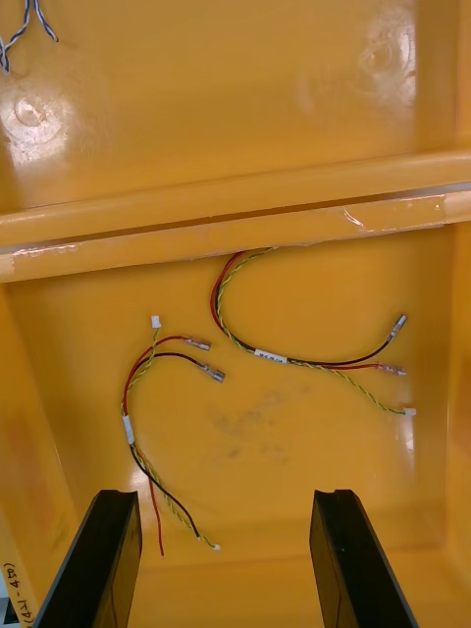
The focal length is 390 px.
- what is distance of the surface at (x=378, y=104) to the camera
(in centimetres) Round it.
= 23
- What is the distance between the camera and the surface at (x=24, y=208)? (in centimetres) Round it.
= 25
- quick check: the surface at (x=264, y=135) or the surface at (x=440, y=591) closer to cam?
= surface at (x=264, y=135)
- From the viewpoint of this shot, is the surface at (x=205, y=149) under 60 cm away? Reply YES or NO.
= YES
